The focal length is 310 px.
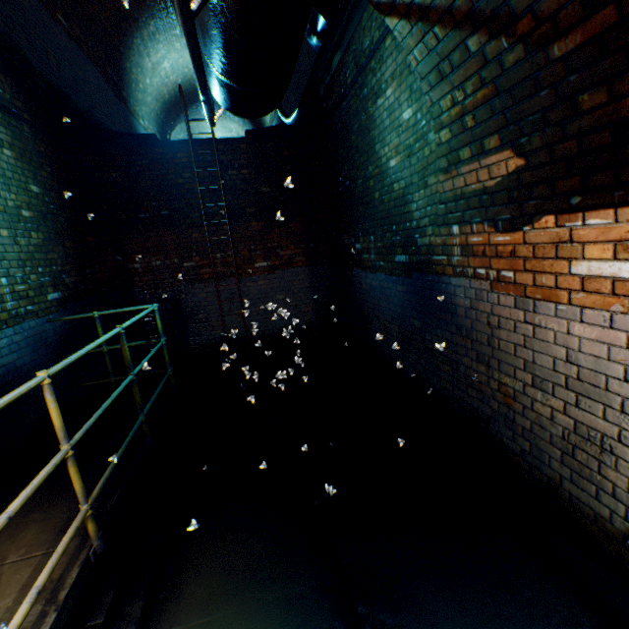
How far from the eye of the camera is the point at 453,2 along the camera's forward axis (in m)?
1.76

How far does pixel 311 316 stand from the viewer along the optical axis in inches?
283

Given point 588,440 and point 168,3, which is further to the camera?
point 168,3

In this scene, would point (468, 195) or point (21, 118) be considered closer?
point (468, 195)

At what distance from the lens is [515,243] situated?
2178 millimetres

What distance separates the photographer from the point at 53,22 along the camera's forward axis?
18.7 ft

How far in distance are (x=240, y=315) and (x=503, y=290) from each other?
544 centimetres

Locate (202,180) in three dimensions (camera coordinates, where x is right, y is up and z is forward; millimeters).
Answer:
(-2199, 2644, 6199)

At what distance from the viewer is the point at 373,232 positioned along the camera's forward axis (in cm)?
454

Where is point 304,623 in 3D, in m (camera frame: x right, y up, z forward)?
(-0.08, -2.37, 2.41)

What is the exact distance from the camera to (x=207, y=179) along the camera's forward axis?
621 cm

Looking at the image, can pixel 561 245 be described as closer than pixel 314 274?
Yes

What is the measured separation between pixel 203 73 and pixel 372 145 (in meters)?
3.35

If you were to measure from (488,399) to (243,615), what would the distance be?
8.80ft

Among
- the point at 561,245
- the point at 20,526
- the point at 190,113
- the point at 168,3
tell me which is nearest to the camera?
the point at 561,245

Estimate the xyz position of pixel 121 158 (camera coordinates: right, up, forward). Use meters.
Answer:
(-3.58, 2.89, 5.83)

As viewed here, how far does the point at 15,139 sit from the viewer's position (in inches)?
165

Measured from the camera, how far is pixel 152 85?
11.4 metres

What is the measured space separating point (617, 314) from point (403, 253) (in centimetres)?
233

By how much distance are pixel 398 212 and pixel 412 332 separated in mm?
1465

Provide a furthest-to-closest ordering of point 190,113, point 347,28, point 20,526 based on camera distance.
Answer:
point 190,113, point 347,28, point 20,526

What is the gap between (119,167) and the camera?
5844 millimetres

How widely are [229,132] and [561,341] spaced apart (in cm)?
2064
